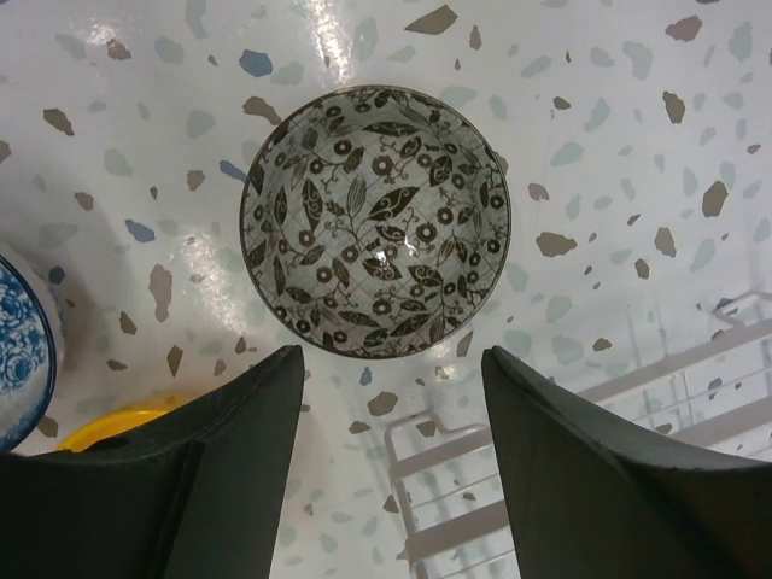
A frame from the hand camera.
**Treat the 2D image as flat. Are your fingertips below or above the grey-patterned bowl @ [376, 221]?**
Below.

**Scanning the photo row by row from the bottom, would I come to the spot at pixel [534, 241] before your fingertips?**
No.

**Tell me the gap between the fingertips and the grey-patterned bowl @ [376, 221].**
Approx. 11.7 cm.

